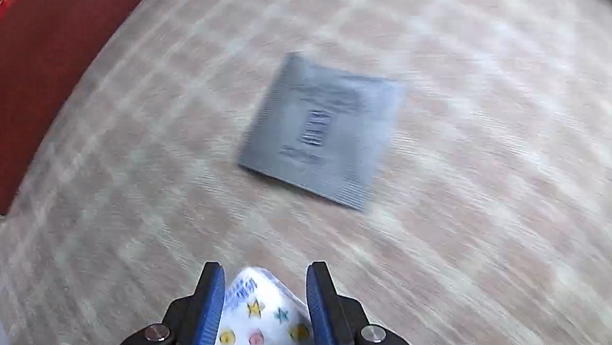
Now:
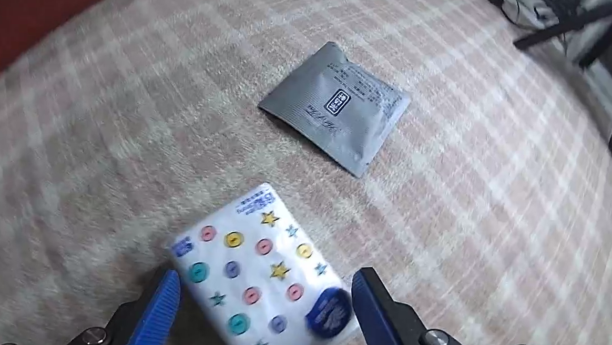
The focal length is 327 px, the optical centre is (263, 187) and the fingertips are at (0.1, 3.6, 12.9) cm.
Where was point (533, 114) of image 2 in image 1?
[553, 32]
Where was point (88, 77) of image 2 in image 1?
[82, 183]
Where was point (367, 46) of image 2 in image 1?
[337, 36]
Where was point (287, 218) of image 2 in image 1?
[275, 301]
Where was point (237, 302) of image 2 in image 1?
out of view
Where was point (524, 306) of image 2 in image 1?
[591, 294]
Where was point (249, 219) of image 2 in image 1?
[236, 315]
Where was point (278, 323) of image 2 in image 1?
out of view
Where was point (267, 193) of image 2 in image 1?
[247, 280]
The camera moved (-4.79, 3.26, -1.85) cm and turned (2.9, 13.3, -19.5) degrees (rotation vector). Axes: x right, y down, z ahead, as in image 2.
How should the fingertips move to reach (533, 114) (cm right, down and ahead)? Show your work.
In image 1: (553, 32)
Lens distortion: too large to triangulate
Depth ≈ 20.7 cm
Right of the camera ≈ 23.7 cm
Down from the camera ≈ -6.4 cm
Offset = (right, down, depth) − fingertips = (23.7, -6.4, 20.7) − (0.1, 3.6, 12.9) = (23.6, -10.0, 7.8) cm
Between the fingers? no
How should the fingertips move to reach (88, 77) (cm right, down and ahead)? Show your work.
In image 1: (82, 183)
Lens distortion: large, but it has little effect on this depth
With the camera's turn undone = (82, 183) rotated by (-2.9, -13.3, 19.5) degrees = (-20, 115)
Parallax in x = -20 − 88 = -108 px
Pixels from centre = -20 − 263 = -283 px
Depth = (focal length × move right − pixels from centre × move ahead) ÷ parallax = (327 × (-4.79) − (-283) × (-1.85)) ÷ (-108) = (-1566.33 − 523.55) ÷ (-108) = -2089.88 ÷ (-108) = 19.4 cm
Right of the camera ≈ -12.1 cm
Down from the camera ≈ -7.6 cm
Offset = (right, down, depth) − fingertips = (-12.1, -7.6, 19.4) − (0.1, 3.6, 12.9) = (-12.2, -11.2, 6.5) cm
Between the fingers? no
